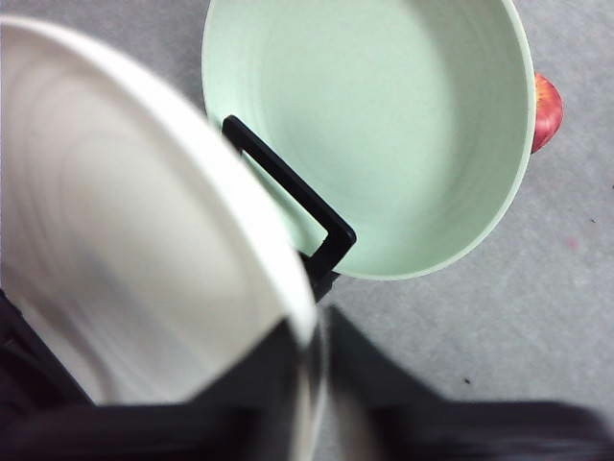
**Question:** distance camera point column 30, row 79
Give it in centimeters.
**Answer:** 15.9 centimeters

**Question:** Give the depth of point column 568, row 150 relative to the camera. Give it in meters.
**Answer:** 0.411 meters

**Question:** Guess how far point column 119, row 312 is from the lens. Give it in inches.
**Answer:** 7.2 inches

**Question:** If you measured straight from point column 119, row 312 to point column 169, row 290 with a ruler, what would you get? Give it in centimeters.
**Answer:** 3.0 centimeters

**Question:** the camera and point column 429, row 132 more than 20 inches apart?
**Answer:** No

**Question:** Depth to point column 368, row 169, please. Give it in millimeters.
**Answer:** 258 millimeters

